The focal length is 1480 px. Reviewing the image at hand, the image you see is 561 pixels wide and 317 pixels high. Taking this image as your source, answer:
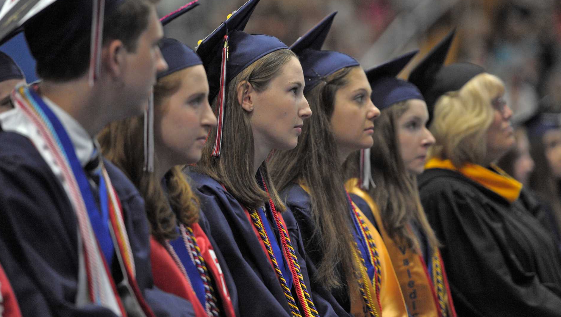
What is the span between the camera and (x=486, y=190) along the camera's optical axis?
841cm

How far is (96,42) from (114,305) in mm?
593

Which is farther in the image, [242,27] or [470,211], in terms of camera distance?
[470,211]

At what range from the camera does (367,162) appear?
23.7 feet

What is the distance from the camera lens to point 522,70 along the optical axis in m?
20.7

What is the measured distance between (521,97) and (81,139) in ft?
55.6

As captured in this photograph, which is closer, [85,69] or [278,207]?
[85,69]

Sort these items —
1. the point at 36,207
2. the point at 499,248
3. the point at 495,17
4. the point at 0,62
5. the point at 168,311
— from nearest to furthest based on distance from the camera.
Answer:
the point at 36,207, the point at 168,311, the point at 0,62, the point at 499,248, the point at 495,17

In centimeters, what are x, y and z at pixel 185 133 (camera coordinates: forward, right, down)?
(422, -27, -7)

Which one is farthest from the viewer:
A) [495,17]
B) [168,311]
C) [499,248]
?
[495,17]

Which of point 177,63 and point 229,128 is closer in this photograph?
point 177,63

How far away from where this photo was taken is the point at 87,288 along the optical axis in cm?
327

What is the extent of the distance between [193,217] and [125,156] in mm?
344

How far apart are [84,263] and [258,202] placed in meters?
2.03

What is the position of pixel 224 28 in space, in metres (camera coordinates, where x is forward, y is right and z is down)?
(5.31, -0.20, -0.47)

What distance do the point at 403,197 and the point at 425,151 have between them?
322 mm

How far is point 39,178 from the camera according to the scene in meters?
3.19

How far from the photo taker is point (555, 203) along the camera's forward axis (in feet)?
37.4

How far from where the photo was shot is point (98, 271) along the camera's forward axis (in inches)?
129

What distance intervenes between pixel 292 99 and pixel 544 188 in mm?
6516

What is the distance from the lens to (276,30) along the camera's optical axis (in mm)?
15589

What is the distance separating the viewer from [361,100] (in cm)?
661

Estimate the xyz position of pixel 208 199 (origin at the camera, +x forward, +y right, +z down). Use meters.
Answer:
(4.92, -0.24, 0.14)
